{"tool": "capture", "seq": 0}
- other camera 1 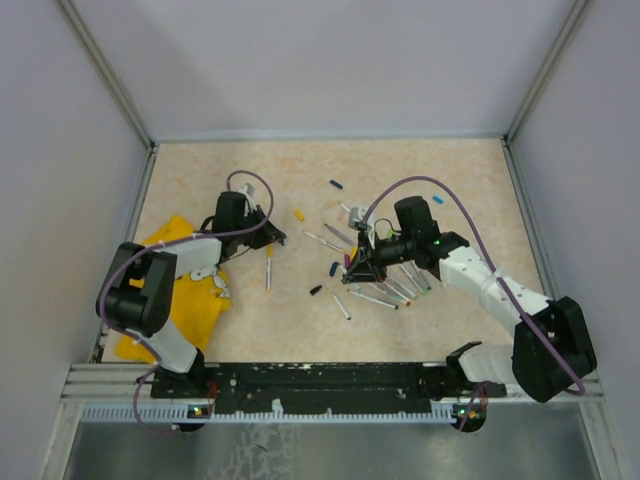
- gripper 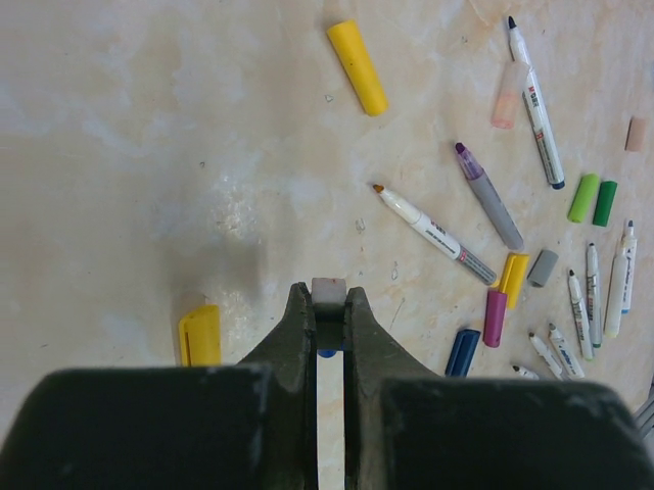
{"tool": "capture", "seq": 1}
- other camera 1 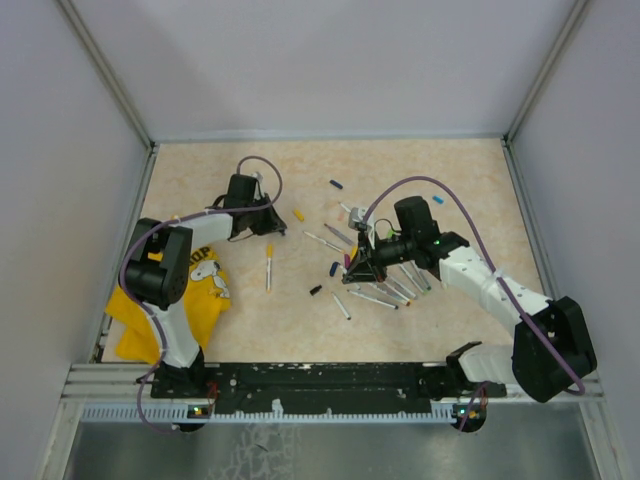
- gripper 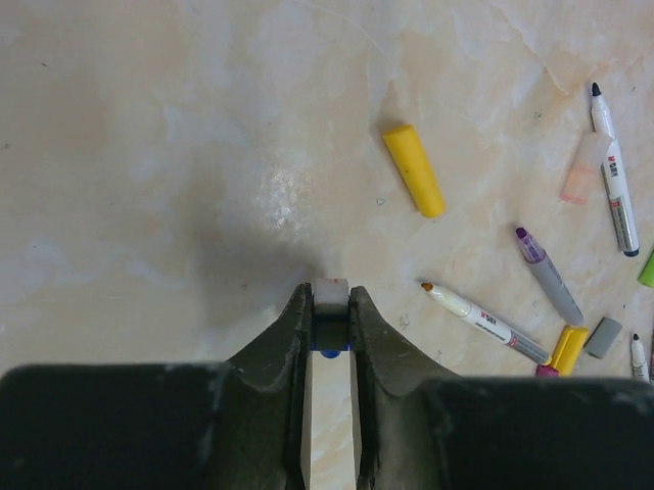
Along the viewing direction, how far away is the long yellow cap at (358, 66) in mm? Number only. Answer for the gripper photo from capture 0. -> 170
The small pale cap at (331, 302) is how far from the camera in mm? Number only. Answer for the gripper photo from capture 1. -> 132
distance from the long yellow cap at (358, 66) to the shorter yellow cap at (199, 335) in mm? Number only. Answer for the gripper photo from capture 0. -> 127
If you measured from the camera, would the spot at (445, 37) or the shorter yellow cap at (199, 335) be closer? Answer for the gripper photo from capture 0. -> shorter yellow cap at (199, 335)
